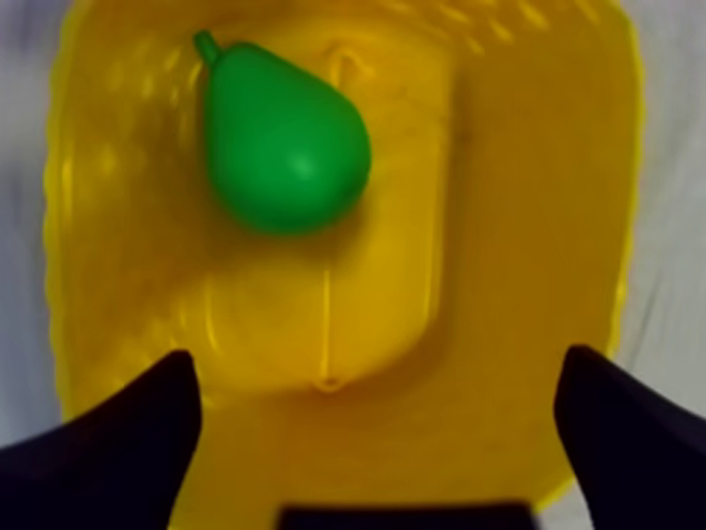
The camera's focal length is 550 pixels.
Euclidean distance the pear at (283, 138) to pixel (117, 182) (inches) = 2.4
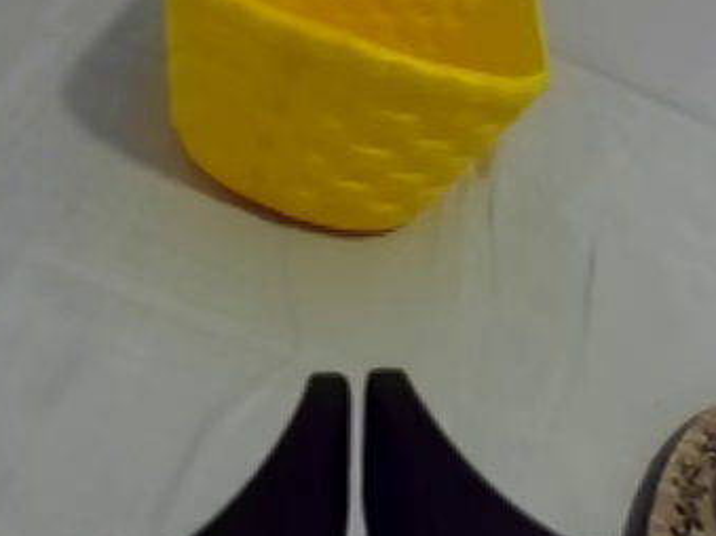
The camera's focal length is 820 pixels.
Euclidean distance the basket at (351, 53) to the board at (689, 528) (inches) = 10.6
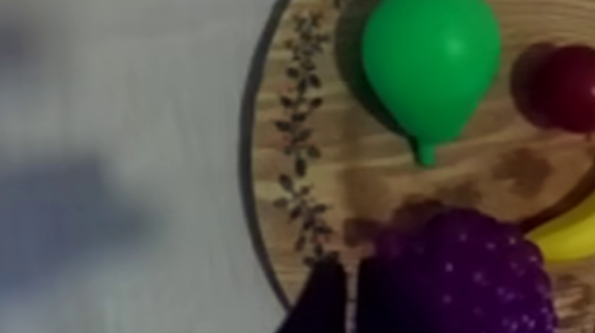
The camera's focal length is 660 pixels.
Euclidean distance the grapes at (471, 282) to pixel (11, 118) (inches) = 9.8
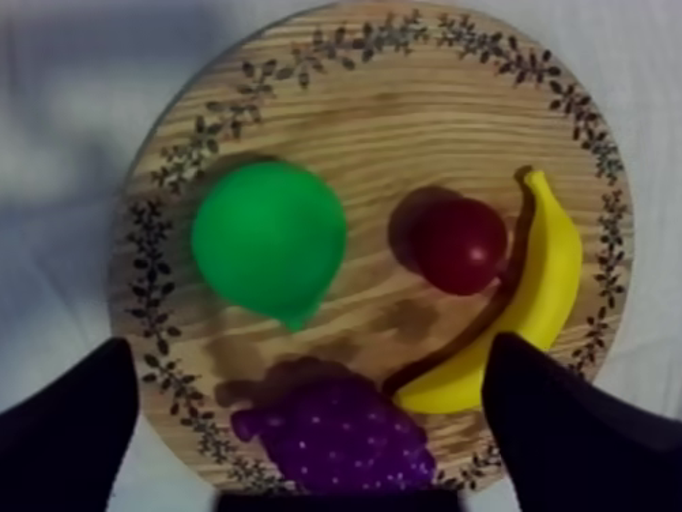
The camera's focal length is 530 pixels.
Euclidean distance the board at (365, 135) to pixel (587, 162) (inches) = 5.7
